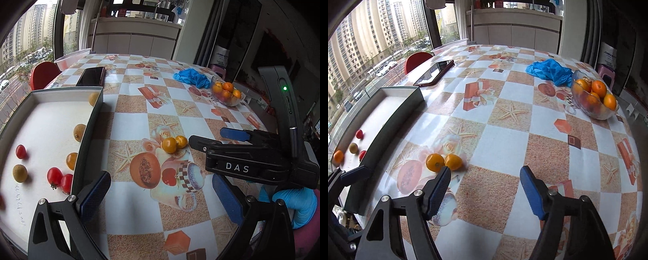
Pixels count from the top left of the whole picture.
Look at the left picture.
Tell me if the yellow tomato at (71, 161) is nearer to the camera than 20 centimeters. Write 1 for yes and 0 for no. 1
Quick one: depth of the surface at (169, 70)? The surface at (169, 70) sits about 45.0 centimeters away.
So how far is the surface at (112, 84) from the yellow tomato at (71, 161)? They're about 24.2 centimeters apart.
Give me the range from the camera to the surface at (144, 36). Approximately 114.4 centimeters.
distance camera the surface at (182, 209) Approximately 13.1 centimeters.
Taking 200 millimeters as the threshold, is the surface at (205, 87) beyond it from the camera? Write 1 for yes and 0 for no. 1
